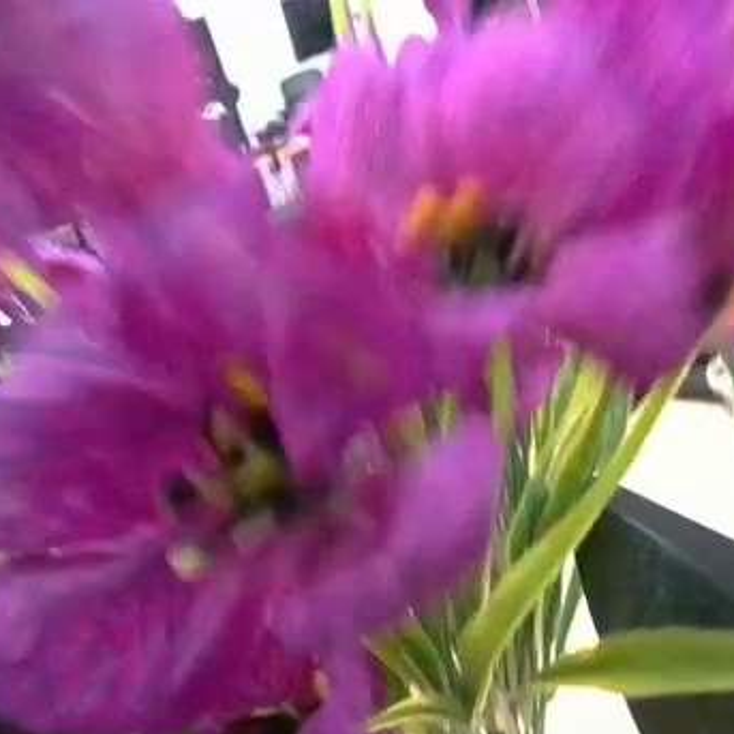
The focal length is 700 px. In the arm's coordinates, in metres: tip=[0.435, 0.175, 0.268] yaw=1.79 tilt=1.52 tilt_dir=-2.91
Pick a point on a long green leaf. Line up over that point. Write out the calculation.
Long green leaf: pixel (664, 662)
Spot straight below the gripper: below the picture
Offset right in the picture ≈ 0.024 m
Offset up in the picture ≈ -0.033 m, after correcting for the viewing angle (in raw pixels, the point is above the landing spot)
Picture right, in the arm's axes = (cos(yaw), sin(yaw)) = (cos(1.79), sin(1.79)) = (-0.217, 0.976)
Picture up, in the arm's axes = (-sin(yaw), cos(yaw)) = (-0.976, -0.217)
Move = offset right × picture right + offset up × picture up = 0.024 × (-0.217, 0.976) + (-0.033) × (-0.976, -0.217) = (0.027, 0.031) m
Target = tip + move = (0.435, 0.175) + (0.027, 0.031) = (0.462, 0.206) m
Distance to move = √(0.027² + 0.031²) = 0.041 m
Lined up before the move (within 0.02 m)? 0.041 ≥ 0.02, so no
